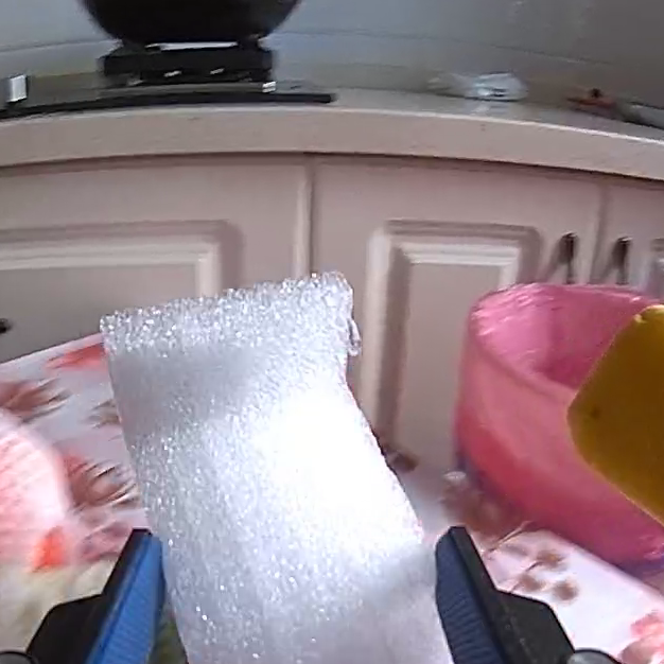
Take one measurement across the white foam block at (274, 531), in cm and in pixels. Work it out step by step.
Physical span ≈ 5.0 cm
Opposite edges: (164, 562), (405, 496)
Span in the image = √((405 − 164)² + (562 − 496)²) = 250 px
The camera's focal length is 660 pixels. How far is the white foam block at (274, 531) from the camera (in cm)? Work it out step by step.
Depth = focal length × physical span / span in the image = 660 × 5.0 / 250 = 13.2 cm
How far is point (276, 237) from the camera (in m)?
0.597
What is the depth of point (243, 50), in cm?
69.9
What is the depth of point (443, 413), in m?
0.697
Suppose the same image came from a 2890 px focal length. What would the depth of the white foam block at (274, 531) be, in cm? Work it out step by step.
Depth = focal length × physical span / span in the image = 2890 × 5.0 / 250 = 57.8 cm
